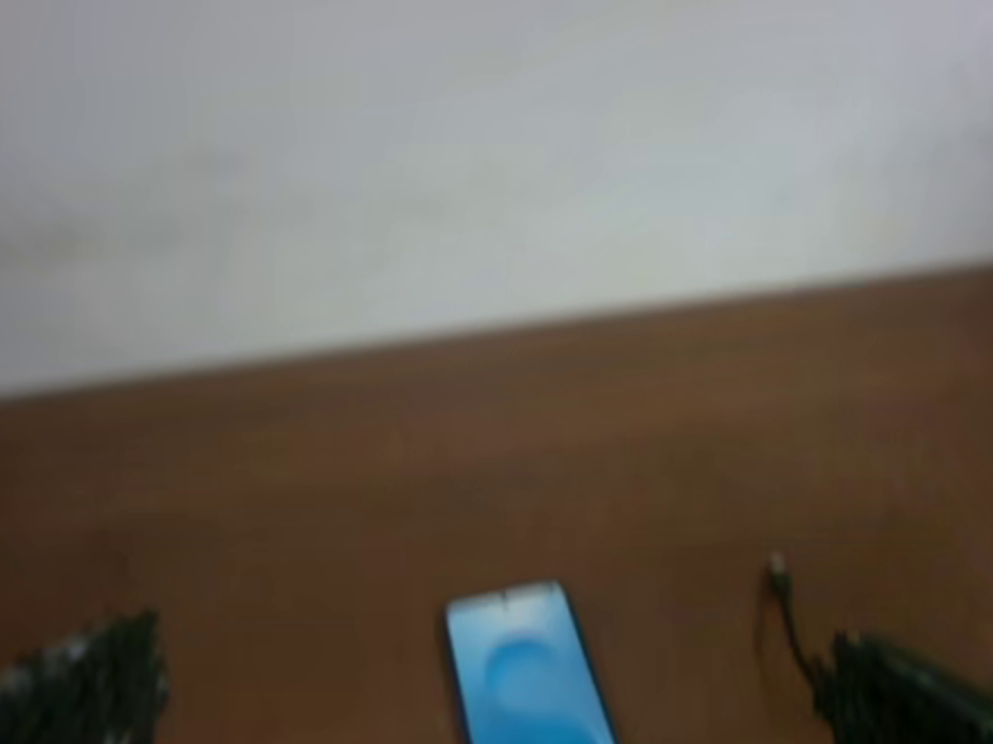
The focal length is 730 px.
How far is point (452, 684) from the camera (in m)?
0.41
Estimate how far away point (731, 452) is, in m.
0.54
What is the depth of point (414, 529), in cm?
48.6
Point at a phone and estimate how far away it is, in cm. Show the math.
Position in the image: (538, 727)
Endpoints: (466, 721), (595, 693)
Size in the image = √((595 - 466)² + (721 - 693)²) = 132 px
Real size ≈ 7.2 cm
Distance from the camera = focal length · real size / size in the image = 730 · 7.2 / 132 = 39.8 cm
